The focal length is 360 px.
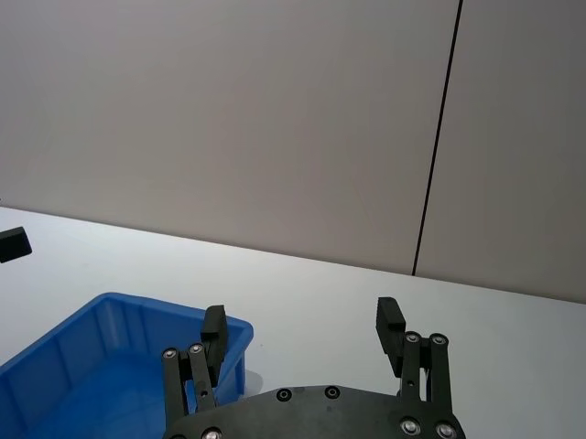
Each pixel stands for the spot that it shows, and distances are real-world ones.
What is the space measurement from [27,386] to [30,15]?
23.94 inches

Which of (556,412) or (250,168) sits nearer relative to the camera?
(556,412)

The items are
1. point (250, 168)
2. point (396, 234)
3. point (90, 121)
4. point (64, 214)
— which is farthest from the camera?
point (64, 214)

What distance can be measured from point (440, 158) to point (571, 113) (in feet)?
0.499

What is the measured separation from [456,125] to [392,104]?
0.088 m

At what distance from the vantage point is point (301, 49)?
1.633ft

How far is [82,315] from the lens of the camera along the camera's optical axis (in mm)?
359

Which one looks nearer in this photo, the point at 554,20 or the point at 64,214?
the point at 554,20

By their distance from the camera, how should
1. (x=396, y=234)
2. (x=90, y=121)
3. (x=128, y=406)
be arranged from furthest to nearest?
(x=90, y=121) > (x=396, y=234) > (x=128, y=406)

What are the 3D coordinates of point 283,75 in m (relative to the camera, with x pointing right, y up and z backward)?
(-0.013, 0.209, -0.518)

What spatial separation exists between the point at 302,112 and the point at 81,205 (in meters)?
0.502

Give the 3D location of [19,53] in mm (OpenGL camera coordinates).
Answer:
(-485, 297, -637)

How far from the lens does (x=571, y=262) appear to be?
0.489 metres

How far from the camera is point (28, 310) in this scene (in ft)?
1.547

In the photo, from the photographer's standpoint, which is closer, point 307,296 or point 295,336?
point 295,336

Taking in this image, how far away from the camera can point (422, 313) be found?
48.1 centimetres

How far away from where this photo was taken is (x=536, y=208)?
47.8 centimetres

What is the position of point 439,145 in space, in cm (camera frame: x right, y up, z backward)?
(20.0, 10.1, -48.7)

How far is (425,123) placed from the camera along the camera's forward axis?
483 millimetres

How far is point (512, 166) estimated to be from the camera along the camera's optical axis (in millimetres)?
469

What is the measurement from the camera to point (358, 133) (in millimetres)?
515

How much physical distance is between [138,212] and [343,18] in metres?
0.496

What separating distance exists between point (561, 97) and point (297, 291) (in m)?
0.412
